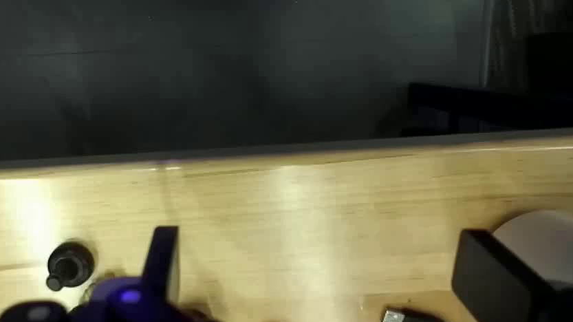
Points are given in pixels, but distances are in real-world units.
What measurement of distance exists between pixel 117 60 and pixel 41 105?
237mm

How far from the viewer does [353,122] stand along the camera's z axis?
1.34 m

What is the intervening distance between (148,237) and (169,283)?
8.70 inches

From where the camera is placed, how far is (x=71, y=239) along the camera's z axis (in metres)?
0.33

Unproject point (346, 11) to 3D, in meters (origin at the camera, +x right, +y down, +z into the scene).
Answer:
(0.144, -0.367, 1.297)

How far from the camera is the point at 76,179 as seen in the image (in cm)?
32.3

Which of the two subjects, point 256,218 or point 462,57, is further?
point 462,57

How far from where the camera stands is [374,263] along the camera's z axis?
34.8cm

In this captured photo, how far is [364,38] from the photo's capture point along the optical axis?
131.2 centimetres

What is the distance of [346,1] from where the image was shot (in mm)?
1293

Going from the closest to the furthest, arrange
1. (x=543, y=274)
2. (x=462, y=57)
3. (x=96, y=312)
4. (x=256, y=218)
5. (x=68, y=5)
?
1. (x=96, y=312)
2. (x=543, y=274)
3. (x=256, y=218)
4. (x=68, y=5)
5. (x=462, y=57)

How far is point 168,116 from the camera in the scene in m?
1.30

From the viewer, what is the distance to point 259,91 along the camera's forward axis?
51.50 inches

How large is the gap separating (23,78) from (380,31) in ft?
3.00

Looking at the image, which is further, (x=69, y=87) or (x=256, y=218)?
(x=69, y=87)

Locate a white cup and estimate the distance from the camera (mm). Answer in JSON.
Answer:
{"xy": [563, 246], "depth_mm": 284}

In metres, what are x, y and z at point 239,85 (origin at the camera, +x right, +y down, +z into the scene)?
(-0.123, -0.193, 1.301)

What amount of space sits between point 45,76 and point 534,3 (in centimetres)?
122.8
